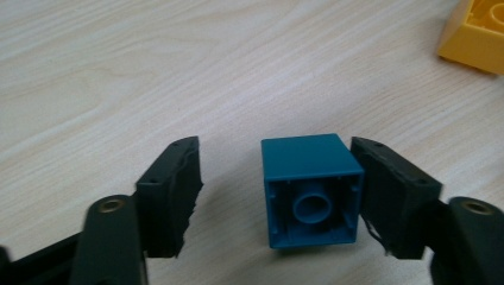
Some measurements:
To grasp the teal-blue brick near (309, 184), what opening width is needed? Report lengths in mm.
28 millimeters
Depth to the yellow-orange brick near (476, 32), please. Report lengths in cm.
10.9 centimeters
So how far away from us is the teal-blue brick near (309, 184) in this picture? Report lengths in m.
0.077 meters
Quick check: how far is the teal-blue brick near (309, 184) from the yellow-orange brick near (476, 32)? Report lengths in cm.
10.3 centimeters
